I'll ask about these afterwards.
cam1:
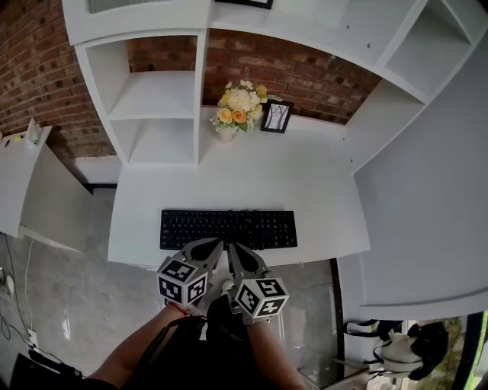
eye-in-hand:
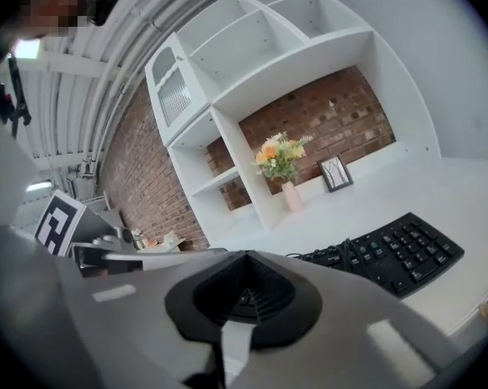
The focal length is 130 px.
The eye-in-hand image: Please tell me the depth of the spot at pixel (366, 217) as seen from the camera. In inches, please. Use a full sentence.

From the lens, the spot at pixel (366, 217) is about 9.3 inches away.

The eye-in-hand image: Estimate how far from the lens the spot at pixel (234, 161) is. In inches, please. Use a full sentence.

From the lens, the spot at pixel (234, 161) is about 16.0 inches away.

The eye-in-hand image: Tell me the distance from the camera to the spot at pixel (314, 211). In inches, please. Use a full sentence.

Seen from the camera, the spot at pixel (314, 211) lies at a depth of 16.3 inches.

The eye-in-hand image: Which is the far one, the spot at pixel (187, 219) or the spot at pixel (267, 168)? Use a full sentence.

Between the spot at pixel (187, 219) and the spot at pixel (267, 168), the greater distance from the camera belongs to the spot at pixel (187, 219).

